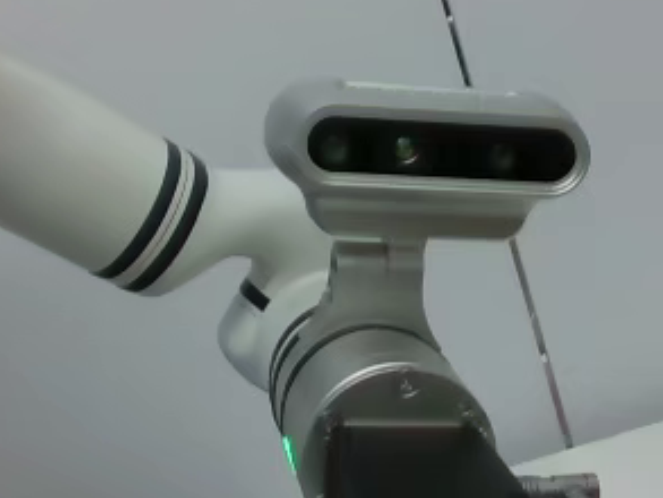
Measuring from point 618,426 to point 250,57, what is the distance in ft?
1.06

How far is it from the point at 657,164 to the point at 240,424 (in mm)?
302

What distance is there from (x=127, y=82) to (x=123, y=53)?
1.7 cm

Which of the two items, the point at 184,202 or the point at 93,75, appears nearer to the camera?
the point at 184,202

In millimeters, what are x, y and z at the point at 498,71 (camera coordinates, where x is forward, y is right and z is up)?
(825, 101, 108)

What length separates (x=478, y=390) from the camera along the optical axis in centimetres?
84.7

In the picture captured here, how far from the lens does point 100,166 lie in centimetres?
51.7

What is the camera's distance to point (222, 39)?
0.81 meters

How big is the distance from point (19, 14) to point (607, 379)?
1.367 ft

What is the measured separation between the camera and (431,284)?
83.6 centimetres

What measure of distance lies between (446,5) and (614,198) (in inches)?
6.20

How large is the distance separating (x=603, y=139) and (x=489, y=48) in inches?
3.54

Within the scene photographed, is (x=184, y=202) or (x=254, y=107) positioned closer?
(x=184, y=202)

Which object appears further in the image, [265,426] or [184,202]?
[265,426]

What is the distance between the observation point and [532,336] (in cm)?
84.6

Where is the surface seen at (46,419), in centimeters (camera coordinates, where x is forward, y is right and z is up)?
(82.3, -16.9, -10.2)

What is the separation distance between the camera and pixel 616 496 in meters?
0.76

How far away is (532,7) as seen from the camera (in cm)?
82.1

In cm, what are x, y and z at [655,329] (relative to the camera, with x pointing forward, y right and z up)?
(85.3, 20.3, -5.1)

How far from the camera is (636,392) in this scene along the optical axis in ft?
2.81

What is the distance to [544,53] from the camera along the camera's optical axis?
825mm
